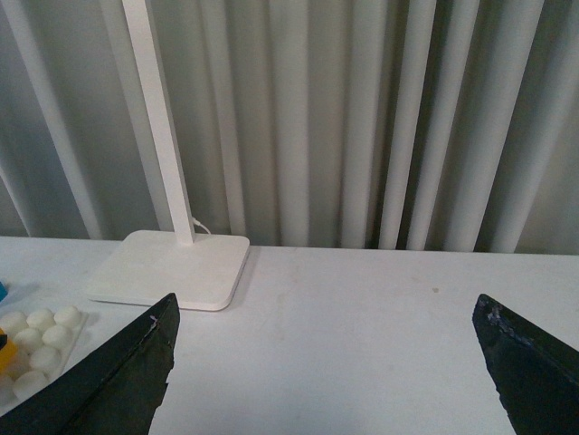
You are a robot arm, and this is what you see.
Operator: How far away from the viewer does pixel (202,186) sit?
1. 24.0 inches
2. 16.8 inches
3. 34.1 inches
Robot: 1. 24.0 inches
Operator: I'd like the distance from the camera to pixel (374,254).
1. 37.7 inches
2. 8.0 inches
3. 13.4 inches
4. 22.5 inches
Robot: 4. 22.5 inches
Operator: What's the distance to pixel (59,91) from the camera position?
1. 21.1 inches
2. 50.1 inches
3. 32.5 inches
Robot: 1. 21.1 inches
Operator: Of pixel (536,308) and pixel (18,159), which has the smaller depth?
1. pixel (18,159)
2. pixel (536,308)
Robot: 2. pixel (536,308)
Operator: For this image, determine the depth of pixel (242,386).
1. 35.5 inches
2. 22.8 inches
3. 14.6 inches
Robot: 3. 14.6 inches
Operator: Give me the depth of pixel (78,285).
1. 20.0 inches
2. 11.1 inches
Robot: 1. 20.0 inches
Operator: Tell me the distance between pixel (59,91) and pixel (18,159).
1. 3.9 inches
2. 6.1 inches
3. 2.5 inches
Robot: 2. 6.1 inches
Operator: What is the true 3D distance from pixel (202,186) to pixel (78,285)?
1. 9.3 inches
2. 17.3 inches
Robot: 1. 9.3 inches
